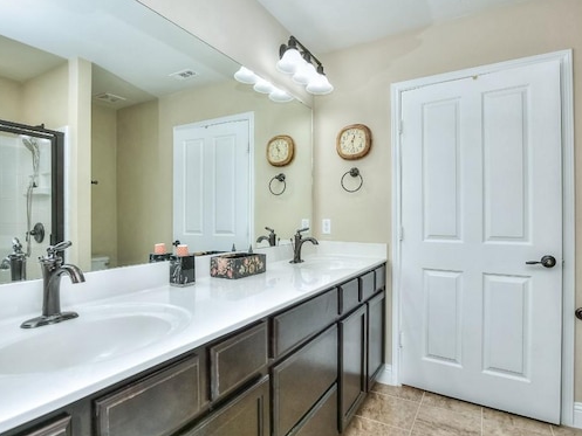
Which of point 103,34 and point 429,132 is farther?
point 429,132

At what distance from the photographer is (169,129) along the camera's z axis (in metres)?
1.63

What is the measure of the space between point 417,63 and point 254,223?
5.01 ft

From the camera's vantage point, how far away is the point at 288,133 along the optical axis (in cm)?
253

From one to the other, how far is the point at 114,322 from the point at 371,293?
155cm

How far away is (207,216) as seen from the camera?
1907 mm

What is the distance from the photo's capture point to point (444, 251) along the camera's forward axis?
7.60ft

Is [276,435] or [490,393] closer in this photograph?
[276,435]

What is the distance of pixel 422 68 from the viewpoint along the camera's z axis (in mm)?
2375

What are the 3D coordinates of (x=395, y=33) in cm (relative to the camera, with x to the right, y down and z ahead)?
(71, -127, 243)

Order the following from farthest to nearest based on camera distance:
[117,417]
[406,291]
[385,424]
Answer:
[406,291] > [385,424] > [117,417]

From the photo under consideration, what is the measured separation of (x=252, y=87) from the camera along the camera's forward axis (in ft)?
7.01

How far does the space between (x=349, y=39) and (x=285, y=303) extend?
205 centimetres

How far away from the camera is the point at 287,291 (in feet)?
4.72

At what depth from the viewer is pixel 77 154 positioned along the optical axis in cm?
124

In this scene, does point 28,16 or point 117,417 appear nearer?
point 117,417

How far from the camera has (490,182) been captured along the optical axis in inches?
85.8

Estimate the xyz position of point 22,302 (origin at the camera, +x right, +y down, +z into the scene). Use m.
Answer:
(-0.82, 0.26, 1.05)

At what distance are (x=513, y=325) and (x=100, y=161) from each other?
235cm

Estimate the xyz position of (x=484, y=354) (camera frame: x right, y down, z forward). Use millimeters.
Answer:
(1165, 828, 2226)

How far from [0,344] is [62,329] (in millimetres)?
152

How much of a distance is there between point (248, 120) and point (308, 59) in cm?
54

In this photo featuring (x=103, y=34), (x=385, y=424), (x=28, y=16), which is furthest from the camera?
(x=385, y=424)
